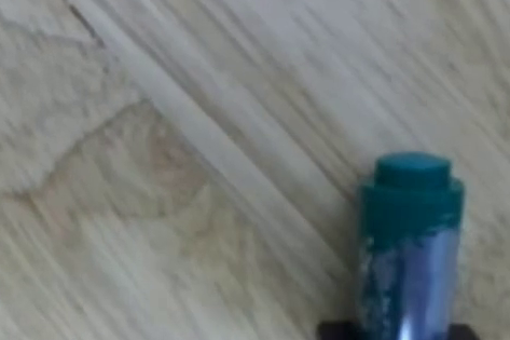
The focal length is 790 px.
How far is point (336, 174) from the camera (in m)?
0.160
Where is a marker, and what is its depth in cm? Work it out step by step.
Pixel: (409, 195)
Opposite edges: (359, 318), (449, 320)
Apparent size = √((449 − 359)² + (320 − 318)²) = 90 px
True size ≈ 1.7 cm
Depth = focal length × true size / apparent size = 790 × 1.7 / 90 = 14.9 cm
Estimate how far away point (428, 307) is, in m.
0.149
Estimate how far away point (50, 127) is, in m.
0.157
